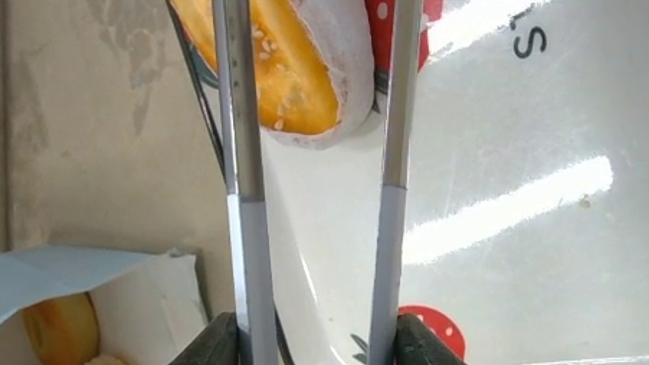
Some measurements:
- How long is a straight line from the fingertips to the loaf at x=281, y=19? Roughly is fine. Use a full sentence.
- Distance from the claw tips to the loaf at x=281, y=19 is estimated at 12 centimetres.
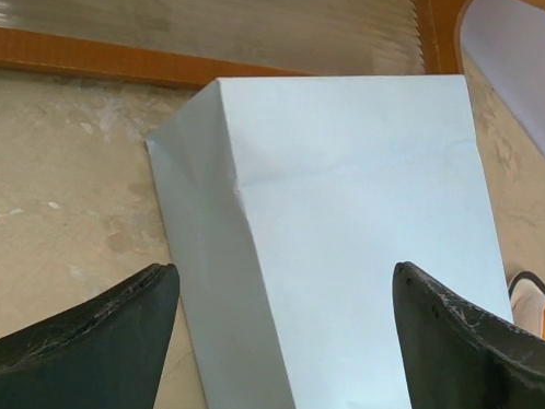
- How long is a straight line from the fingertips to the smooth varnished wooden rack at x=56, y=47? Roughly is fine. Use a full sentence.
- Distance from the claw tips to the smooth varnished wooden rack at x=56, y=47 is estimated at 21 centimetres.
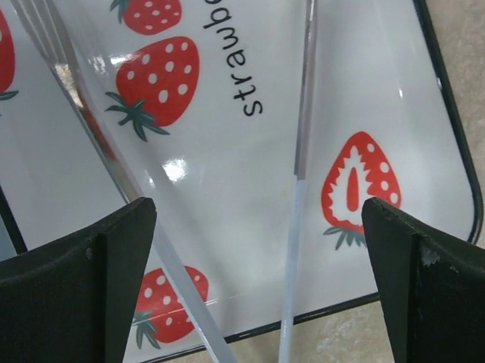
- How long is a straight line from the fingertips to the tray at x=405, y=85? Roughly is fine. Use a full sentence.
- Distance from the claw tips to the tray at x=405, y=85 is estimated at 12 centimetres.
